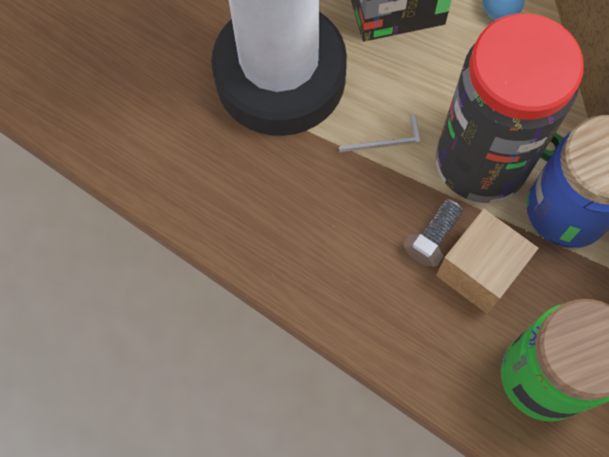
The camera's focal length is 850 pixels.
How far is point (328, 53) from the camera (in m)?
0.636
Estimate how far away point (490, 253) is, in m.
0.574
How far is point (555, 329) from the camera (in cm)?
49.4
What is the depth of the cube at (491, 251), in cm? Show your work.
Physical size ≈ 6.0 cm
Edges: (460, 293), (510, 228)
Size in pixels = √((510 − 460)² + (293 − 228)²) = 82 px
Depth = focal length × physical size ÷ size in pixels = 850 × 6.0 ÷ 82 = 62.2 cm
